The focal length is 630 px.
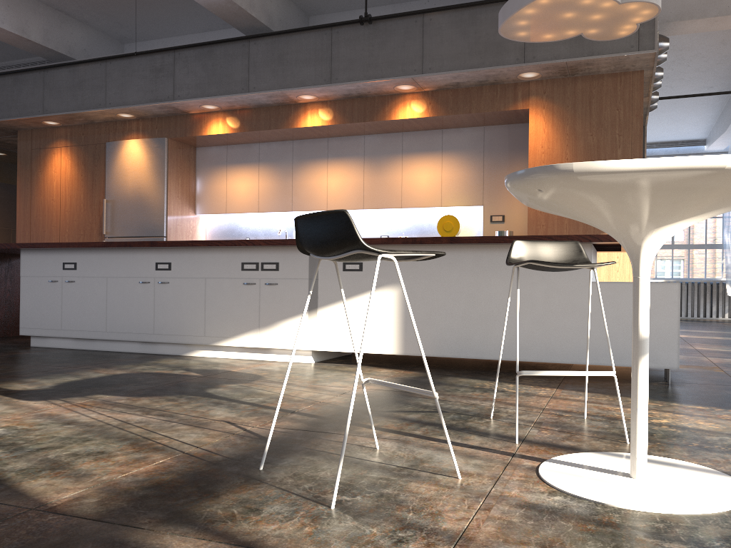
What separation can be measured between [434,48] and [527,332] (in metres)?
3.33

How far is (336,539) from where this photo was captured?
1.50 metres

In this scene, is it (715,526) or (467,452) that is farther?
(467,452)

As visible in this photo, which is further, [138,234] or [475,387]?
[138,234]

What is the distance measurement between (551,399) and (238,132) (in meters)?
5.52

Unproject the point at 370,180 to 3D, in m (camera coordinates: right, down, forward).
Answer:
(-0.27, -1.28, 7.59)

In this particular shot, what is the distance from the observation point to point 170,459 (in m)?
2.17

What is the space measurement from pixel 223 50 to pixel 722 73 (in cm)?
747

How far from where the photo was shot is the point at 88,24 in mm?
8220

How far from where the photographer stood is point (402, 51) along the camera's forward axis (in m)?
6.36

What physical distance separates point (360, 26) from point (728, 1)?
12.1 ft

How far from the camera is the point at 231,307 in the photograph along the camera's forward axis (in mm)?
5131

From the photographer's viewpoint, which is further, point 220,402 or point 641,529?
point 220,402

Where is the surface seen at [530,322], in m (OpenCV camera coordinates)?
(0.94, 0.23, 4.32)

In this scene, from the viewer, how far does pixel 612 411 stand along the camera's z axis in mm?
3149

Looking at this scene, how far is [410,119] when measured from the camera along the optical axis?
689cm

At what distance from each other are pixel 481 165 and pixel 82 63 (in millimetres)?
4971

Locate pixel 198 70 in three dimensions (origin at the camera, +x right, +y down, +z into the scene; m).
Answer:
(-2.20, -2.48, 7.19)

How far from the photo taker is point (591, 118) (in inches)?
244

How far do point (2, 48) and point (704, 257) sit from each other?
13.9 m

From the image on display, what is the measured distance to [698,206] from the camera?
1.79m

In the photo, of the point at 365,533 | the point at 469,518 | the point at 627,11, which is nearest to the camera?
the point at 365,533

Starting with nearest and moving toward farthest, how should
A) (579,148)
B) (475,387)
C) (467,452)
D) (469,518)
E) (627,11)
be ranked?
(469,518), (467,452), (475,387), (627,11), (579,148)
